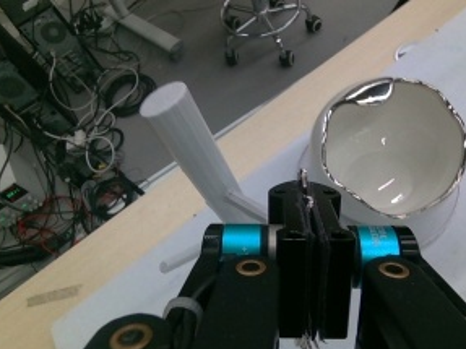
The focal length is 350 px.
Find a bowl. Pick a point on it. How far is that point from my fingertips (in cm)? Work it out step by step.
Where the fingertips would meet: at (298, 218), depth: about 11.4 cm
Bowl: at (388, 146), depth: about 36.4 cm
Forward = object depth - fingertip depth = 36.4 - 11.4 = 25.0 cm
Right of the fingertips: about 11.5 cm
Down from the fingertips: about -5.7 cm
Distance = sqrt(forward^2 + right^2 + down^2) = sqrt(25.0^2 + 11.5^2 + (-5.7)^2) = 28.1 cm
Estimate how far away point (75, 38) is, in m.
1.375
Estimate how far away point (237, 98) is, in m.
1.383
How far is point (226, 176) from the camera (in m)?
0.171
